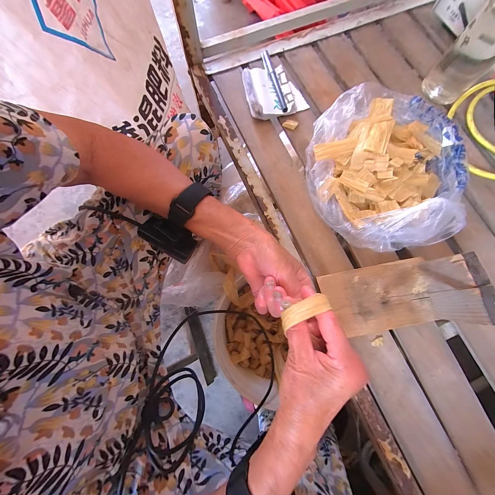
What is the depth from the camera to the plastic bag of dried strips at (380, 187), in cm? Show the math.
Edges: (380, 85), (380, 252)
Actual span parallel to the image plane ≈ 25.3 cm
Apparent span = 252 − 85 = 167 px
Focal length ≈ 220 px
Distance = focal length × actual span ÷ apparent span = 220 × 25.3 ÷ 167 = 33.3 cm
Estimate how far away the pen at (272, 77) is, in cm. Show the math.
Edges: (263, 51), (285, 113)
Actual span parallel to the image plane ≈ 11.8 cm
Apparent span = √((285 − 263)² + (113 − 51)²) = 66 px
Distance = focal length × actual span ÷ apparent span = 220 × 11.8 ÷ 66 = 39.3 cm
